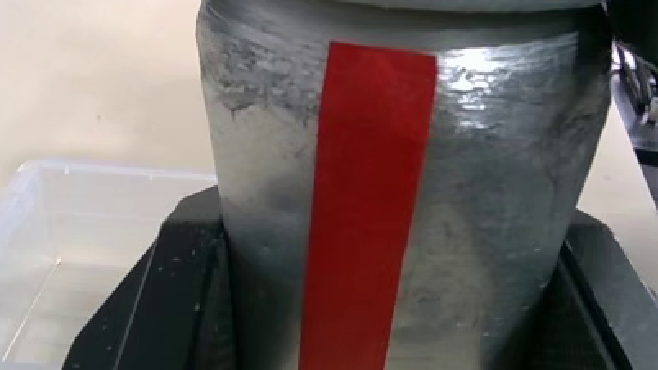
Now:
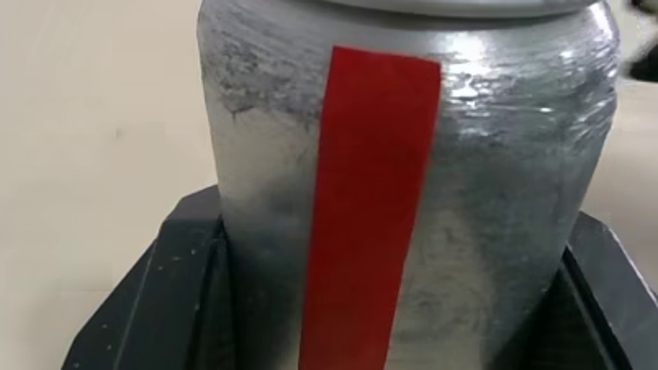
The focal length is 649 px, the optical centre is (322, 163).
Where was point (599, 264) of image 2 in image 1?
on the gripper
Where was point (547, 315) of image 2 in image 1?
on the gripper
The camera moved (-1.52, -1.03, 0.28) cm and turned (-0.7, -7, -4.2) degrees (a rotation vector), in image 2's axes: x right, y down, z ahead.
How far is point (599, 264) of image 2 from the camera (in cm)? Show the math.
Match in image 1: it moves with the camera, so can't triangulate
Estimated depth ≈ 7.1 cm
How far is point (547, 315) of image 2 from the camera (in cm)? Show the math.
Match in image 1: it moves with the camera, so can't triangulate
Estimated depth ≈ 7.4 cm
